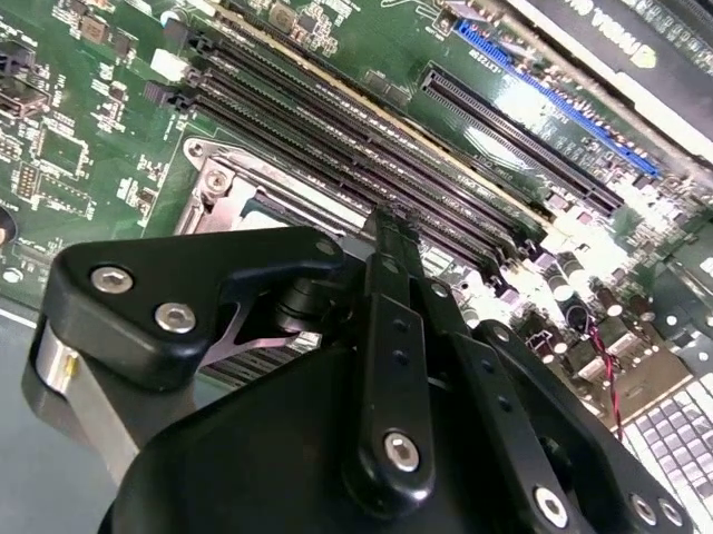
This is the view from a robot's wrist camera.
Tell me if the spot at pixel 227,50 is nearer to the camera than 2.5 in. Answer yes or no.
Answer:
No.
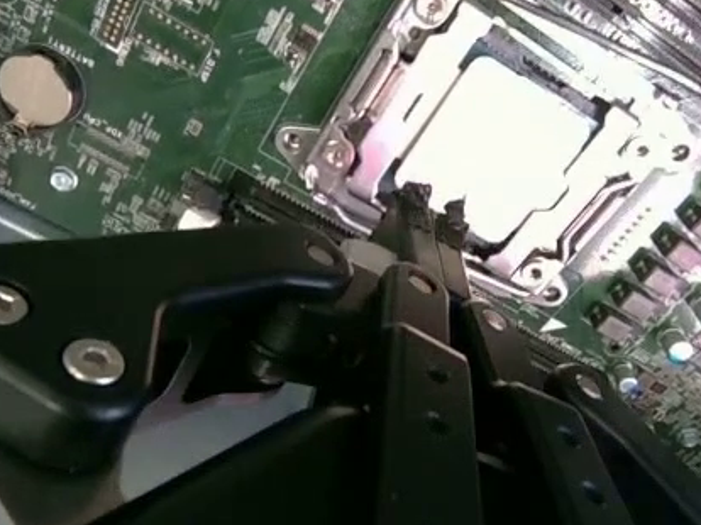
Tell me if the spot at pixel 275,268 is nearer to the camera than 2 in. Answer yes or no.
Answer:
No.
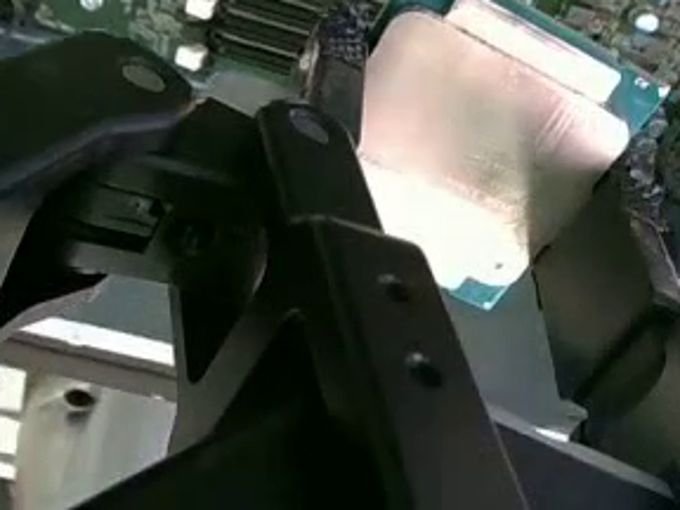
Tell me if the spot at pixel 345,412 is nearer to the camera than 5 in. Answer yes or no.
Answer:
Yes.
